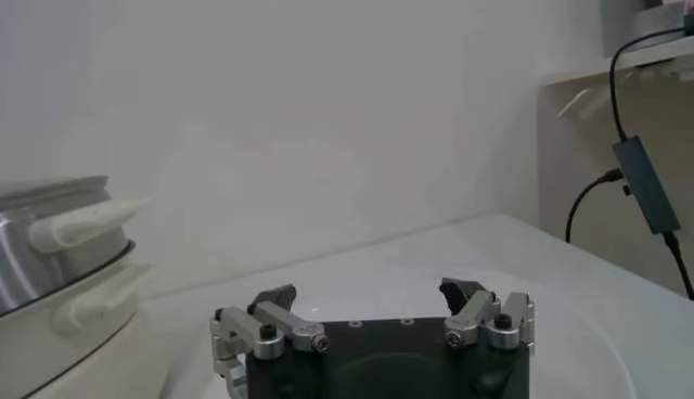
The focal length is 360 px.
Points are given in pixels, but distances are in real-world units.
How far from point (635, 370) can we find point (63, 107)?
77.5 cm

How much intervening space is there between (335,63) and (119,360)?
484 mm

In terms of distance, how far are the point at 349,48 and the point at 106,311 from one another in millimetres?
485

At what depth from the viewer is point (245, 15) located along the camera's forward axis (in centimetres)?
55.0

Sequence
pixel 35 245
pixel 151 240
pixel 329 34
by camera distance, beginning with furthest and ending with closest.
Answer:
pixel 151 240, pixel 329 34, pixel 35 245

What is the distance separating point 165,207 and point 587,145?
748 mm

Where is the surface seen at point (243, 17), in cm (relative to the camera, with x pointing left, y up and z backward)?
(16.5, 29.2, -55.1)

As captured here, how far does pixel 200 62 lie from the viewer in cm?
56.2

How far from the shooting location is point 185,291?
0.636m

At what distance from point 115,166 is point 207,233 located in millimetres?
182

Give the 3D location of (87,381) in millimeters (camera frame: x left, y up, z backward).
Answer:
(202, -134, -271)

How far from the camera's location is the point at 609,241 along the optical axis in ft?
2.110

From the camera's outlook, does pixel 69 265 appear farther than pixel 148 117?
No

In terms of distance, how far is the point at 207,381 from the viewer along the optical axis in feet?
1.156

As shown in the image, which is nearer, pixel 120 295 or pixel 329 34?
pixel 120 295

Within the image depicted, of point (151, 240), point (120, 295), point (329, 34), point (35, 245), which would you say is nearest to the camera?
point (35, 245)

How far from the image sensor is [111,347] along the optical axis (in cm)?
29.5

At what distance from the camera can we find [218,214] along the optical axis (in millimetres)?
621

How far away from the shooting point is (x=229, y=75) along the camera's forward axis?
0.568 metres

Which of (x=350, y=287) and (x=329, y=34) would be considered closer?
(x=350, y=287)

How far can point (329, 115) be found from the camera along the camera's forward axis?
0.591 meters

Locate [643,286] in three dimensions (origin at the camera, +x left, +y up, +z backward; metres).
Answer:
(-0.279, -0.076, -0.335)

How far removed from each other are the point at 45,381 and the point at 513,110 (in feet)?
2.222
